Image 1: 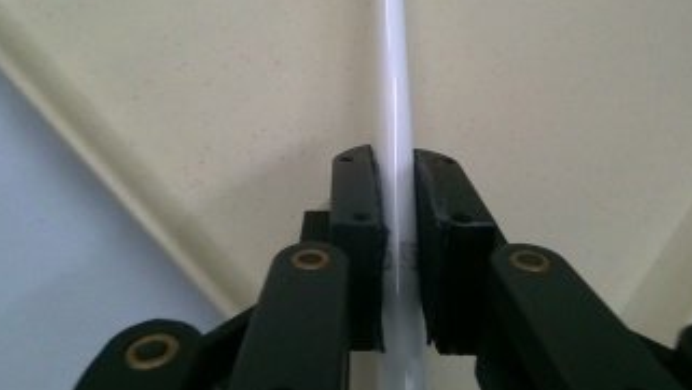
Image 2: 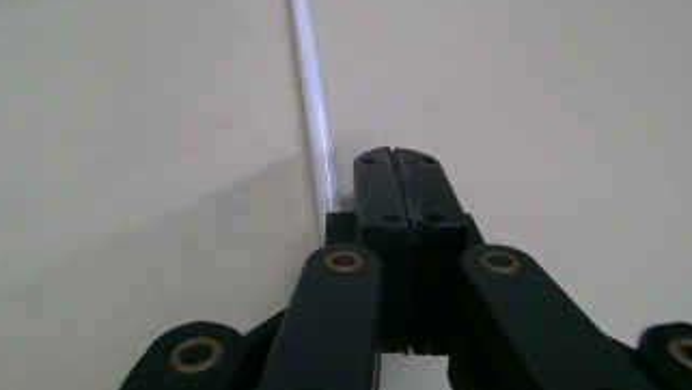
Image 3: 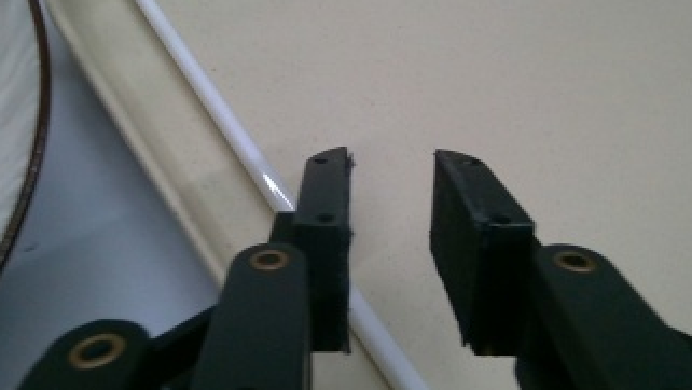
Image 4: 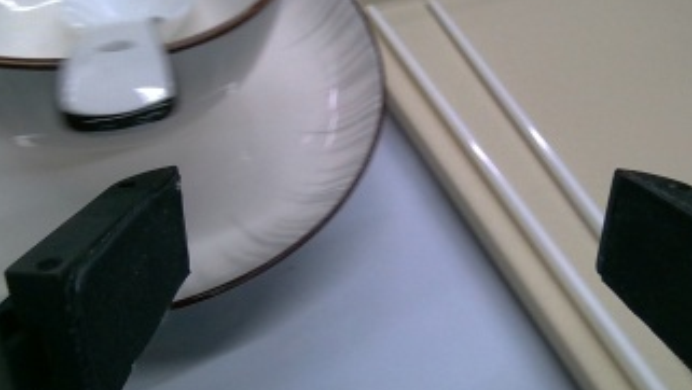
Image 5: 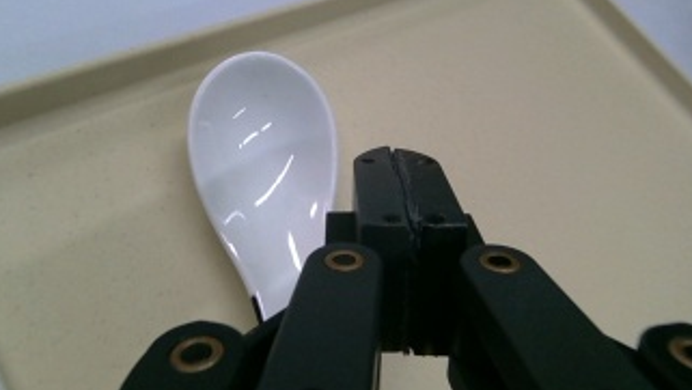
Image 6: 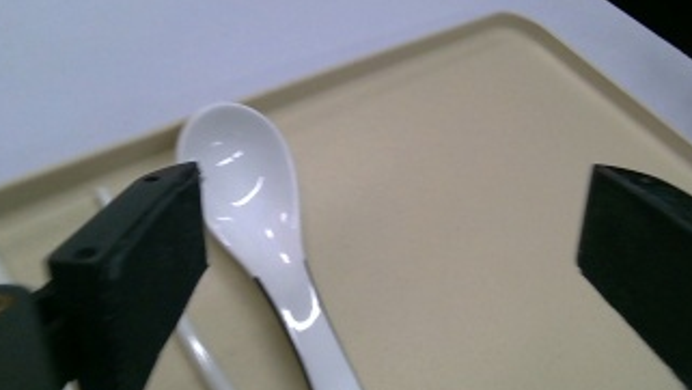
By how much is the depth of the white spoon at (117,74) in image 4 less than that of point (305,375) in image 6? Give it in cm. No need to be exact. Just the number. 6
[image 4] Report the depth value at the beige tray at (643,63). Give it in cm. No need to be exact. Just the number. 27
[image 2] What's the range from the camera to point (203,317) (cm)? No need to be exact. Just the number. 9
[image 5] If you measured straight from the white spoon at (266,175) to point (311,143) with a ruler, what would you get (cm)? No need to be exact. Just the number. 2
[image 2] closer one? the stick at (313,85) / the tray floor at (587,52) stick
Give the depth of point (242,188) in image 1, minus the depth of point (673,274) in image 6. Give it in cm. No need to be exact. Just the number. 3
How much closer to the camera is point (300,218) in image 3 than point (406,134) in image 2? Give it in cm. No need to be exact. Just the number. 5
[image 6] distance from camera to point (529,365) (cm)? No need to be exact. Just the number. 18
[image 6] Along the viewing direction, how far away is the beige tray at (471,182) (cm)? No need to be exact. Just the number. 23
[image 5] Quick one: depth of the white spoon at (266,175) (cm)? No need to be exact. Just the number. 13
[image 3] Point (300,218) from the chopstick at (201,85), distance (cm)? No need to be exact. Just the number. 6
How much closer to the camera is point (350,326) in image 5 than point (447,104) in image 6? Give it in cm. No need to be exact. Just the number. 21
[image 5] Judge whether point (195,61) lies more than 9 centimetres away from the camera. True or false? true
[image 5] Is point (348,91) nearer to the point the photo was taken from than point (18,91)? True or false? false
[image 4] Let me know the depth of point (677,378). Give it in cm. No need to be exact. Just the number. 17
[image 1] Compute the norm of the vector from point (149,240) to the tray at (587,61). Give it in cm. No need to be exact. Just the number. 13
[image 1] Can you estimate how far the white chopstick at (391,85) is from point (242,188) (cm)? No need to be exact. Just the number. 4
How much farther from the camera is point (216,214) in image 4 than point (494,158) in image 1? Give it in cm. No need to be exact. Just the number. 3
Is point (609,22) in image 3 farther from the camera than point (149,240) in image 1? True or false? true
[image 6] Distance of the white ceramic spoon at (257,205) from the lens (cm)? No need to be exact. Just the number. 17
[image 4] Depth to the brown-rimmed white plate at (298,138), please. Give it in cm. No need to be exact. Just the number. 18
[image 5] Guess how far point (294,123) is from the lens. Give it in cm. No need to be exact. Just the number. 14
